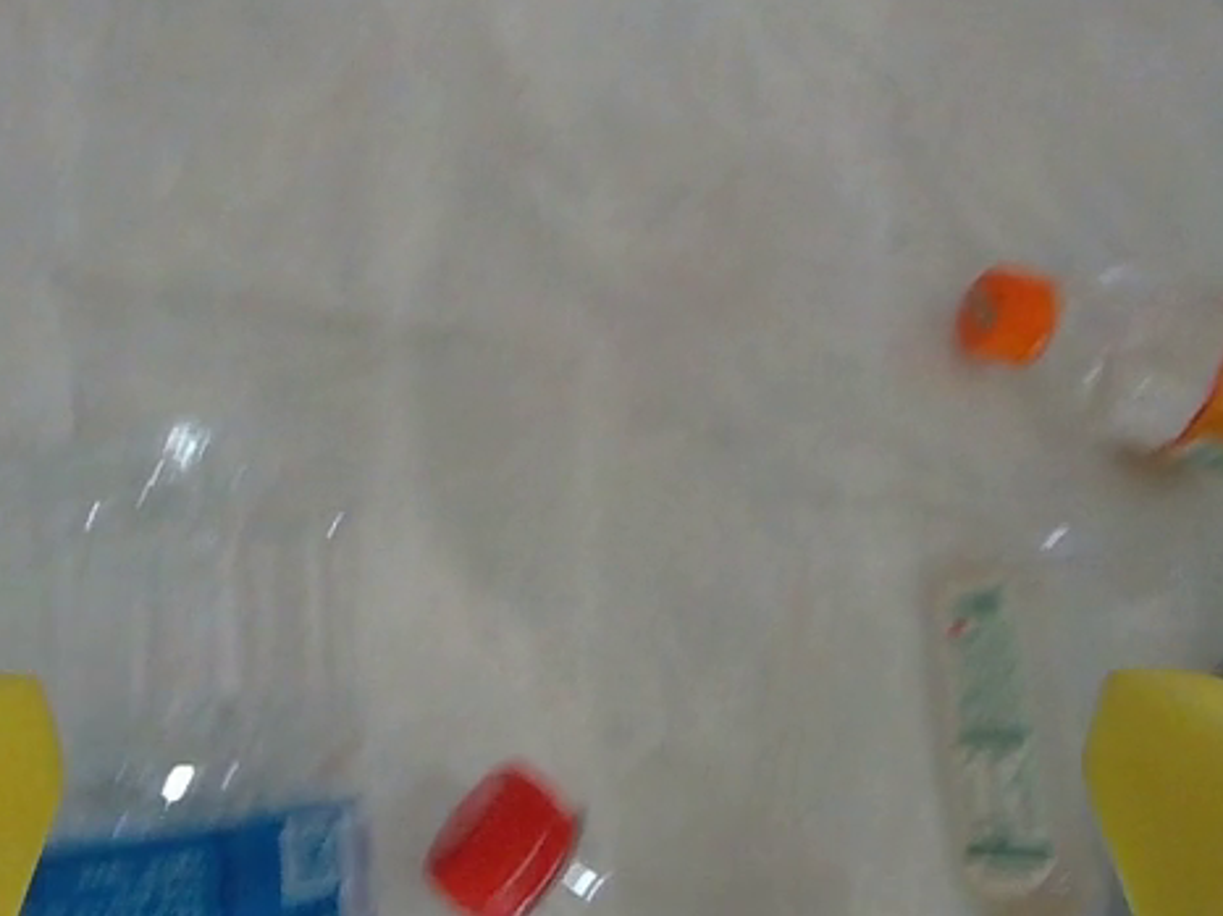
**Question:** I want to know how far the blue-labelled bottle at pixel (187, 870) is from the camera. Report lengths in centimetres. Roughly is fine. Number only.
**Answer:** 21

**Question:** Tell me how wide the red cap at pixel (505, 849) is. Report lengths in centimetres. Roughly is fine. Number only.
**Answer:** 3

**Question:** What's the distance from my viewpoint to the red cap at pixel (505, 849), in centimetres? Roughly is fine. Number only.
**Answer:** 20

